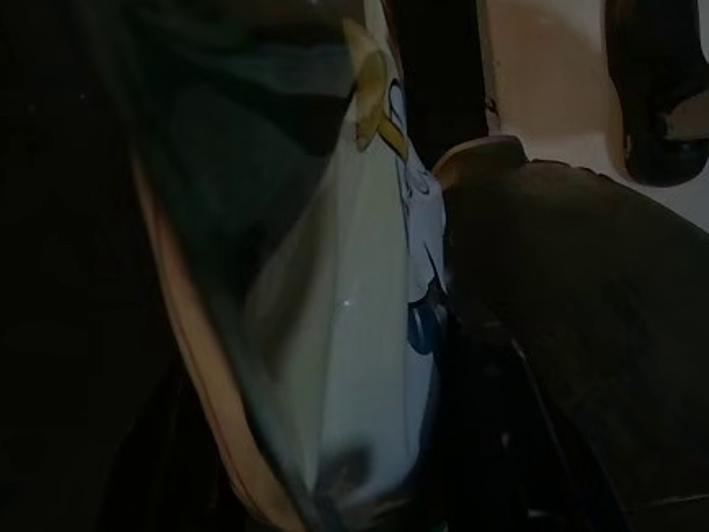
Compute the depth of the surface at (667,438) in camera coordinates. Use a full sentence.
The depth of the surface at (667,438) is 10.5 centimeters.
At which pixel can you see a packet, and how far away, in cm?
(347,279), 7.0 centimeters
